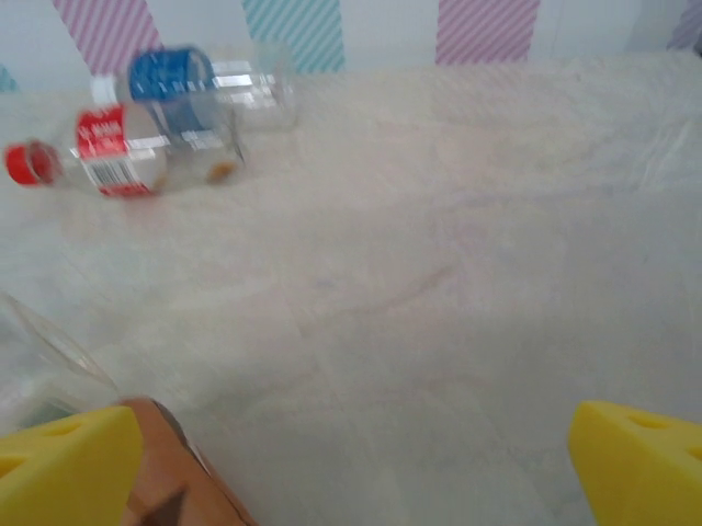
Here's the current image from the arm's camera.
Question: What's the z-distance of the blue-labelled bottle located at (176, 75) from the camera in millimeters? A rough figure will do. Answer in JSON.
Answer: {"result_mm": 313}

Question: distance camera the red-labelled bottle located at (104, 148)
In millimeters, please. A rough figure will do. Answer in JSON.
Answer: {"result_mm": 270}

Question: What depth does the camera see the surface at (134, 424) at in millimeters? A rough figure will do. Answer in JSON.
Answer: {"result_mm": 92}

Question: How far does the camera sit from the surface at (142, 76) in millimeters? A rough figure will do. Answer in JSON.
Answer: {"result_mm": 316}

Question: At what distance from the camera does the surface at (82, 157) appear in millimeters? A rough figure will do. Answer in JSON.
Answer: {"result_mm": 272}

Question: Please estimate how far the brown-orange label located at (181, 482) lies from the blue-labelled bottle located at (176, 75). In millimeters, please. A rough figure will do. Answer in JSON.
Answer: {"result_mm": 281}

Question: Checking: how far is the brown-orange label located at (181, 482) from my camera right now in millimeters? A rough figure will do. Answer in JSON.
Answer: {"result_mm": 139}

